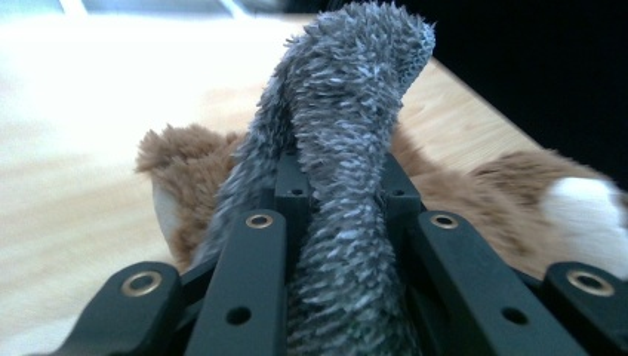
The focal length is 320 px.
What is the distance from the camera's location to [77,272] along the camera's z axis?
171mm

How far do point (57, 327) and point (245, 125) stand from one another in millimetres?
191

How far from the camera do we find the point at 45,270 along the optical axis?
16.6 centimetres

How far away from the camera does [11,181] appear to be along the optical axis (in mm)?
190

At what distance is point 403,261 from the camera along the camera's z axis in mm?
83

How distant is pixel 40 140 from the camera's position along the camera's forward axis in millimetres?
214

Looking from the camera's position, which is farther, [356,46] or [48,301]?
[48,301]

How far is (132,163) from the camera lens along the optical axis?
0.225 metres

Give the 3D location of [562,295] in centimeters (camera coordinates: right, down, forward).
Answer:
(4.5, 2.1, 5.7)

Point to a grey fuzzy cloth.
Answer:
[348, 149]

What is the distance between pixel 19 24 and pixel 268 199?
333mm

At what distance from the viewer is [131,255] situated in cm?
18.5

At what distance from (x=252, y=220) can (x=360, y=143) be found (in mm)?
36

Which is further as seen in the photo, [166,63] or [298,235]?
[166,63]

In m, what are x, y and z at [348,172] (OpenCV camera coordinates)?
(0.009, -0.001, 0.085)

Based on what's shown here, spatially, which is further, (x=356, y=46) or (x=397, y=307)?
(x=356, y=46)

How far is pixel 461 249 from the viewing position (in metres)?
0.066

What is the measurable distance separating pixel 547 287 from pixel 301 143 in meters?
0.066
